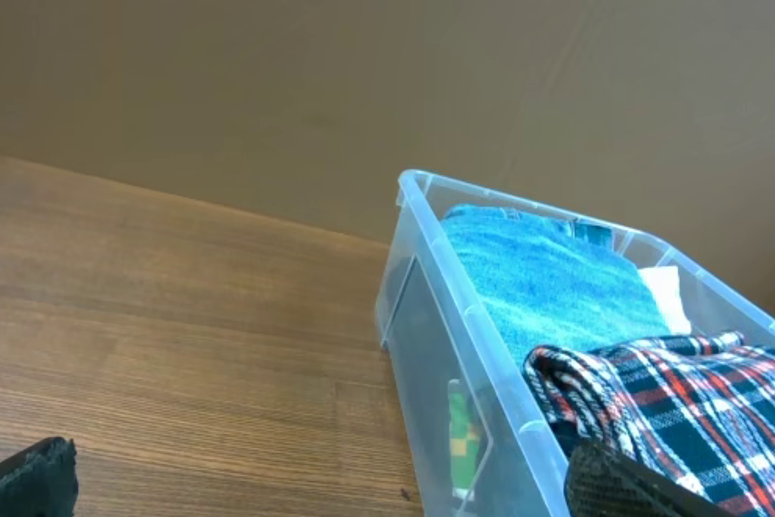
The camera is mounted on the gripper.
| tool tip to the container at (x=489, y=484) | 17.4 cm |
